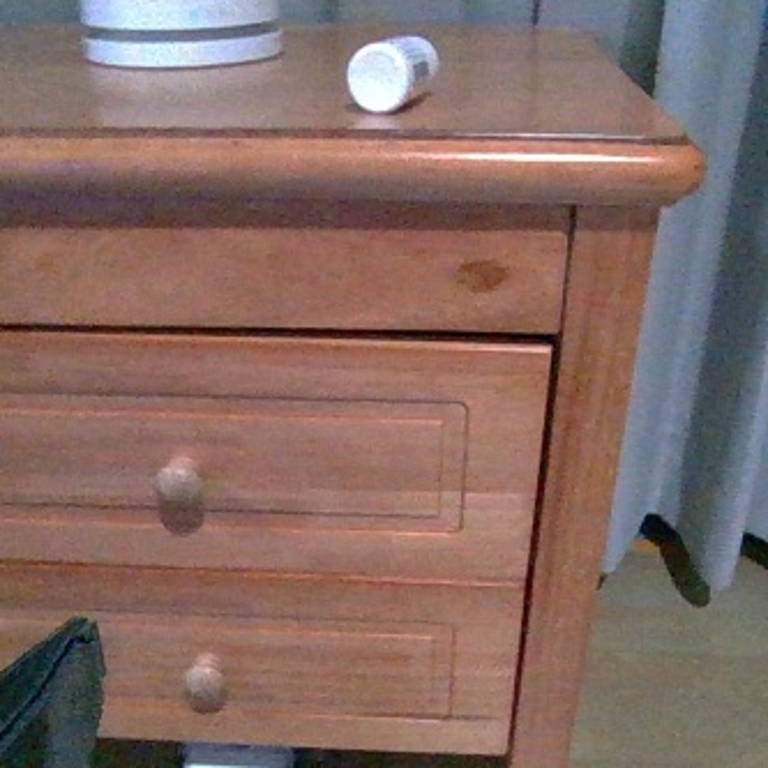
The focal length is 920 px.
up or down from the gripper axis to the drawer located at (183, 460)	down
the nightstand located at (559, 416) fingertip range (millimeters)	375
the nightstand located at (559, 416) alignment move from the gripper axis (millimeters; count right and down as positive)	(74, 149)
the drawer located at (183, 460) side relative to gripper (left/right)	left
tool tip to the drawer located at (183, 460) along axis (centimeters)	34.8
